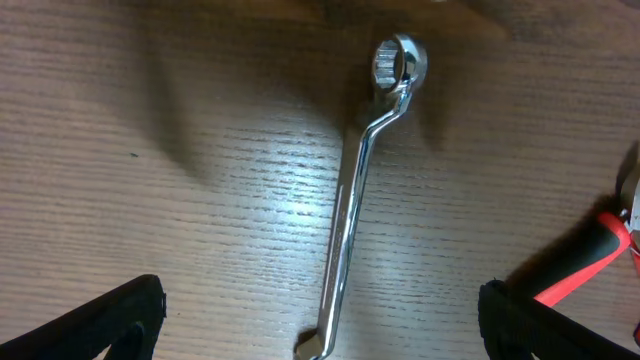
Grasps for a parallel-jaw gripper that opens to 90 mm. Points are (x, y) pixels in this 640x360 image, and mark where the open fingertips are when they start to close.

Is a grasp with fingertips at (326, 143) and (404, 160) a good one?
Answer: No

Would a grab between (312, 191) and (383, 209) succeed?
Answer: No

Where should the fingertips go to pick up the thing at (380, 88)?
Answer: [[306, 65], [479, 92]]

